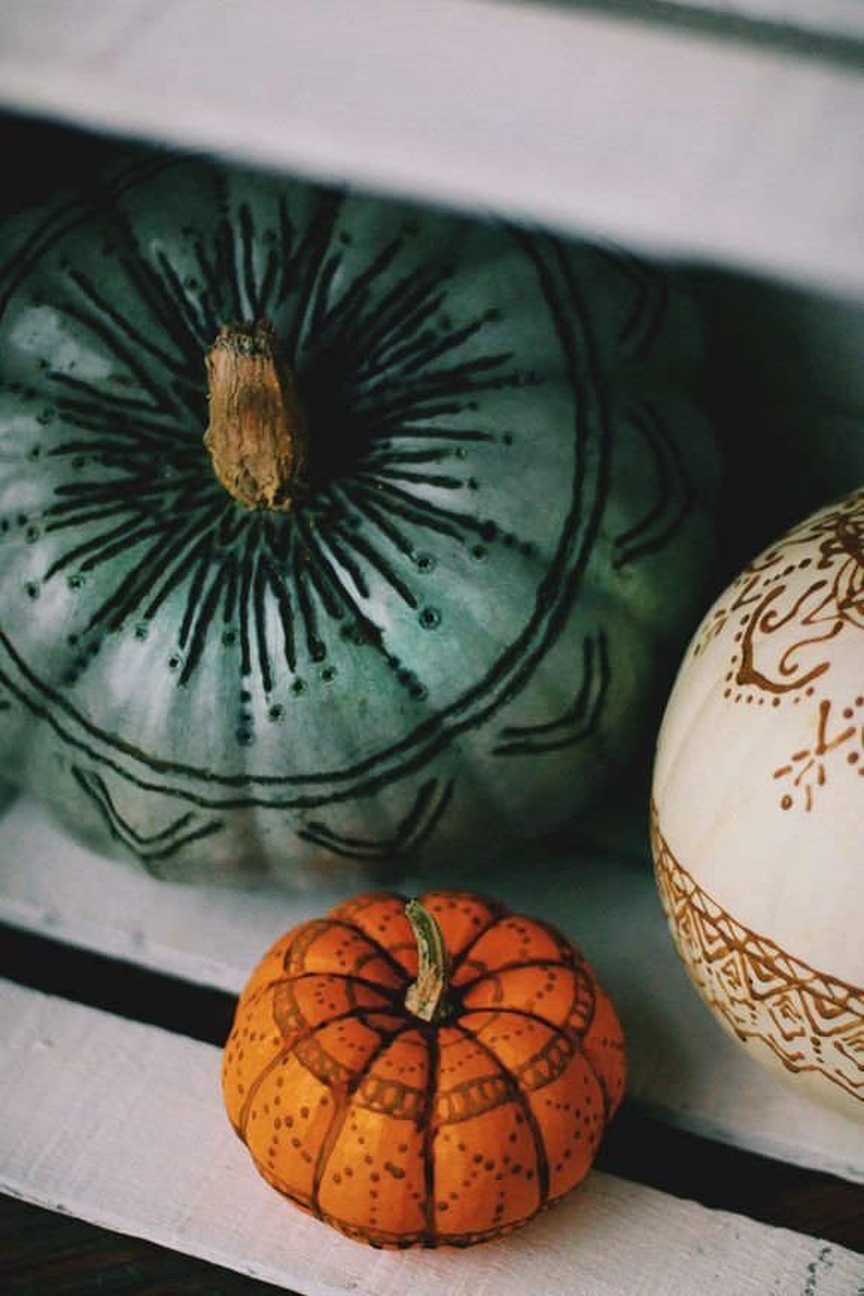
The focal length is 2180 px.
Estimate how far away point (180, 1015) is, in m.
0.558
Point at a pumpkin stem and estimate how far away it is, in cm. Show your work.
Position in the image: (255, 417)
Opposite edges: (242, 324), (267, 507)
Size in the image = sqrt((267 - 242)^2 + (507 - 324)^2) = 185 px
Physical size ≈ 4.3 cm
Depth = focal length * physical size / size in the image = 2180 * 4.3 / 185 = 50.7 cm
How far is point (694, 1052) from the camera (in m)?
0.541
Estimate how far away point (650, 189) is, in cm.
32.1
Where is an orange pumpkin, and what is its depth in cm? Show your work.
Position in the image: (423, 1067)
Opposite edges: (224, 1070), (623, 1067)
Size in the image = sqrt((623 - 224)^2 + (1070 - 1067)^2) = 399 px
Physical size ≈ 8.8 cm
Depth = focal length * physical size / size in the image = 2180 * 8.8 / 399 = 48.1 cm
